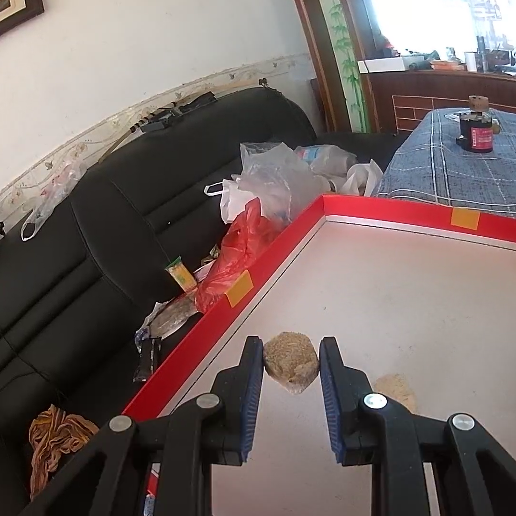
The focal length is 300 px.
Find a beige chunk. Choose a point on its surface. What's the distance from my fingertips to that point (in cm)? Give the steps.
Where the fingertips would meet: pixel (290, 345), depth ≈ 13.1 cm
Beige chunk: pixel (292, 362), depth ≈ 11.1 cm
Forward = object depth - fingertip depth = 11.1 - 13.1 = -2.0 cm
Right of the fingertips ≈ 0.1 cm
Down from the fingertips ≈ 0.2 cm
Distance = √(forward² + right² + down²) = √((-2.0)² + 0.1² + 0.2²) = 2.0 cm
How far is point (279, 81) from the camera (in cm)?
131.5
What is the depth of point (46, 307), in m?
0.616
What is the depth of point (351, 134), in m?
1.251
